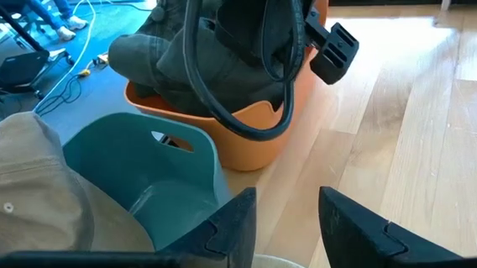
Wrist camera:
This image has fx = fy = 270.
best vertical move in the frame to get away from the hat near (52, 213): up
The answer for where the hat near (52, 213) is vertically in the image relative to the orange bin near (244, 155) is down.
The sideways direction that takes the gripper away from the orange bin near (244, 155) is right.
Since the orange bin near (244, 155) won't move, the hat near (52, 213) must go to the right in the image to meet it.
